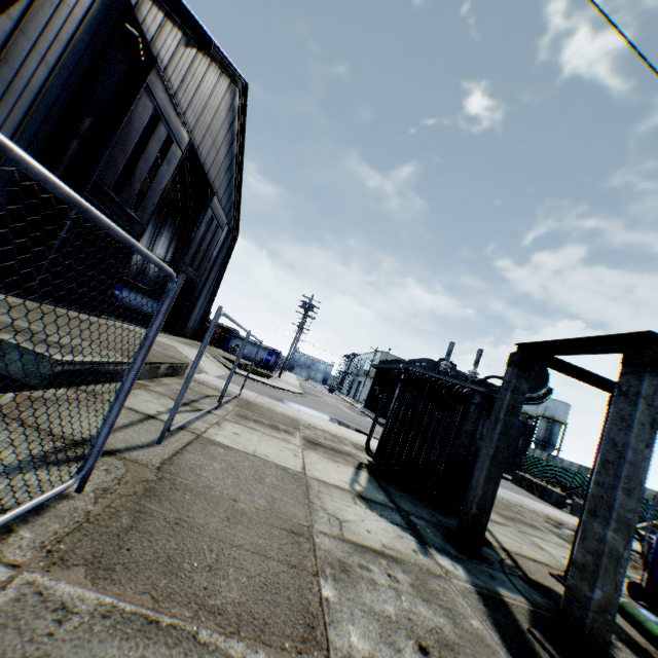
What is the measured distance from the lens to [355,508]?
537 cm

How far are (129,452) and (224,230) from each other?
2719cm

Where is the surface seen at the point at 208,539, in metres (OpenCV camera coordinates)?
(-1.12, 1.96, 3.06)

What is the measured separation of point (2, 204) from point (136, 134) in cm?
611

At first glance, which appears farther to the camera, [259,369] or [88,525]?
[259,369]

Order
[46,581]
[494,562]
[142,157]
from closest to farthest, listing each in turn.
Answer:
[46,581] < [494,562] < [142,157]

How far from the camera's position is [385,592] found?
131 inches

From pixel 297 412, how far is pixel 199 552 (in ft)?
37.0

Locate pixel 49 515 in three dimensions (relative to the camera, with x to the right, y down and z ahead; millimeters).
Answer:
(-2184, 1460, 2574)

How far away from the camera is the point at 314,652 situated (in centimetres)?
228

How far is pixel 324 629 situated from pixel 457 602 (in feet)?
6.63

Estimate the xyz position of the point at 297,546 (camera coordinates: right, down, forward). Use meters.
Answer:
(-0.34, 2.34, 3.54)

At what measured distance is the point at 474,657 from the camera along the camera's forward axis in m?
2.88

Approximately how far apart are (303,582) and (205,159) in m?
22.9

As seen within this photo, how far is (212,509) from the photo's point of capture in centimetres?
361

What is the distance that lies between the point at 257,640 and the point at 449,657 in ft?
5.68

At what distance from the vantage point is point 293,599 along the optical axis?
8.89 ft

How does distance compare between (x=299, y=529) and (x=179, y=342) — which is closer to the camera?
(x=299, y=529)

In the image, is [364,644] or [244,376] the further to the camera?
[244,376]

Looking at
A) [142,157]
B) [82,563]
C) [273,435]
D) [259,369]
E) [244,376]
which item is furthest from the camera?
[259,369]

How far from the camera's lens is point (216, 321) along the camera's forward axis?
509 centimetres

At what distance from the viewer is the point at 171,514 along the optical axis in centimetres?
322

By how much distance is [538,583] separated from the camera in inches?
207
